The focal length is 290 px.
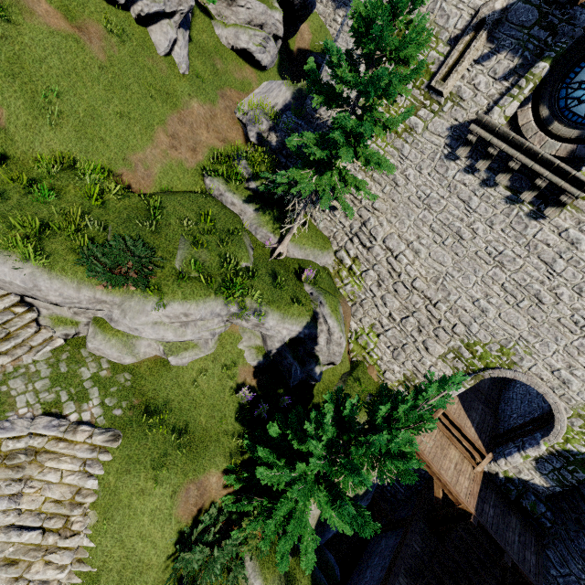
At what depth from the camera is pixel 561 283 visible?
10008 millimetres

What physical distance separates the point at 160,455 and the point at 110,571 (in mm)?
2826

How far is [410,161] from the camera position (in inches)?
480

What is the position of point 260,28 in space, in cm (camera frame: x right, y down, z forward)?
(-200, -1628, 1806)

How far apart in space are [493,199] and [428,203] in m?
2.24

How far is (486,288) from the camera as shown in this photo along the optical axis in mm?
11438

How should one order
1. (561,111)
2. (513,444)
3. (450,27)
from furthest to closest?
(513,444), (450,27), (561,111)

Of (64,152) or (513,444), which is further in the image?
(513,444)

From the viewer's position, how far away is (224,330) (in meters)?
10.5

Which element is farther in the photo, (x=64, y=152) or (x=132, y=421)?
(x=64, y=152)

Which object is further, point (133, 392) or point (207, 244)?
point (207, 244)

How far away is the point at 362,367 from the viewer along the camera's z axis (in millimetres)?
14250

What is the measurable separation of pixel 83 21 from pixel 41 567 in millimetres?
17610

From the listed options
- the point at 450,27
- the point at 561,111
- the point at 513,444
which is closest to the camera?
the point at 561,111

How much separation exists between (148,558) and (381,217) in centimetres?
1437

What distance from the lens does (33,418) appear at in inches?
310

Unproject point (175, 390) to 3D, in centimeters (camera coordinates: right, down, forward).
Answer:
(-390, 329, 979)

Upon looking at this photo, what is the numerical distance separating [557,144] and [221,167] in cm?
1303

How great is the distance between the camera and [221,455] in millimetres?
9594

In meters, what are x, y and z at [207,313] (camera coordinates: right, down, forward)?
(-2.76, 0.67, 9.55)

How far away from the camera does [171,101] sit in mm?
13664

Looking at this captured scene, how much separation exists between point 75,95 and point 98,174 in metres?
2.86

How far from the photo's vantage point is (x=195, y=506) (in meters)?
8.78
